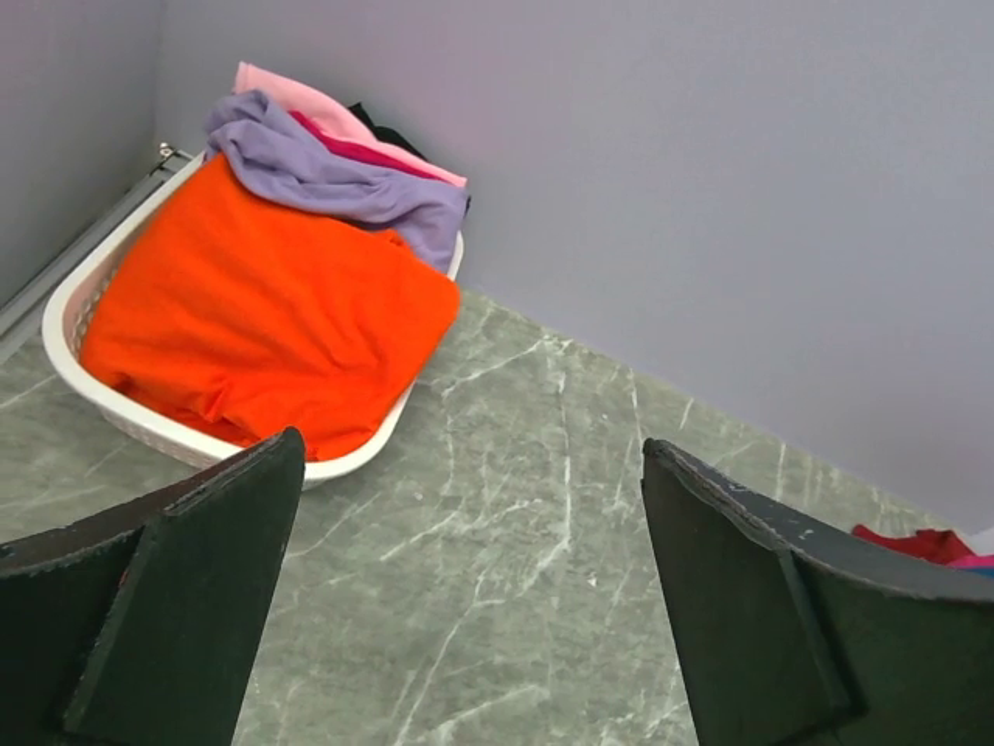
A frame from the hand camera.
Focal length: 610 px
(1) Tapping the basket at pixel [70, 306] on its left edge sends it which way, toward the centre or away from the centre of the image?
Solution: toward the centre
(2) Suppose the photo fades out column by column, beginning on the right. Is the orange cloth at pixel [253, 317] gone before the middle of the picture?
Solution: no
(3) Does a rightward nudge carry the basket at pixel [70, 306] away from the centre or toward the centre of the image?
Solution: toward the centre
